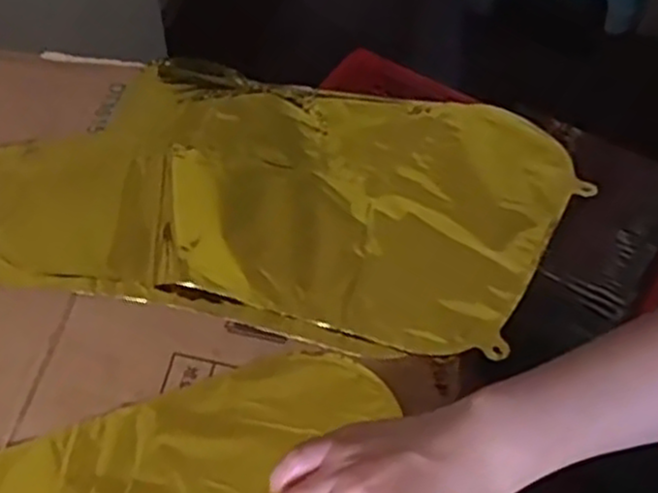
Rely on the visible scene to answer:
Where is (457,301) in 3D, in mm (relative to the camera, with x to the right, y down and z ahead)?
(80, 34, 496)

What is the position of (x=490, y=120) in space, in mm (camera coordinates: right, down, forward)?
(121, -96, 590)

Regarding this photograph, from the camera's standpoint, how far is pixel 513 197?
55.2 centimetres

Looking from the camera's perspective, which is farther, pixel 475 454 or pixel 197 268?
pixel 197 268

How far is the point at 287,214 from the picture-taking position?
1.725 feet

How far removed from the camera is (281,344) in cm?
47.3

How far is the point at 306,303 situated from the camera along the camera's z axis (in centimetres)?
49.0

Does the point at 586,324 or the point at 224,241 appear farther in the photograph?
the point at 586,324

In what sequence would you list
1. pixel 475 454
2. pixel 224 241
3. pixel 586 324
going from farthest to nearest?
pixel 586 324
pixel 224 241
pixel 475 454

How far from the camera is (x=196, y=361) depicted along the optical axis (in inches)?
18.23

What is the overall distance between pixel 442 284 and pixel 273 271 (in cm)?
10.8

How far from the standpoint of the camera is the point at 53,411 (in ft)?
1.445

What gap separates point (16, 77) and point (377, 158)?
0.990 ft

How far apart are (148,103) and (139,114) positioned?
13 mm

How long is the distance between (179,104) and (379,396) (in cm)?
27.3

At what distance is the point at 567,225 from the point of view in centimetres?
81.7

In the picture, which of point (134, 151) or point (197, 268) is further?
point (134, 151)

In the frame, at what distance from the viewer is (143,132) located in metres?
0.567

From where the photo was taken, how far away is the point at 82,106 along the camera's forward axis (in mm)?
584

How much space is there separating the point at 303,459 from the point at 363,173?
228 mm

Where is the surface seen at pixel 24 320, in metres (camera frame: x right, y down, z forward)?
(-0.193, 0.047, 0.473)

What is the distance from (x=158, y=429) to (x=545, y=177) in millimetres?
323

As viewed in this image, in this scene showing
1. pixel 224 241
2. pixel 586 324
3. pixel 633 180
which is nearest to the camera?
pixel 224 241
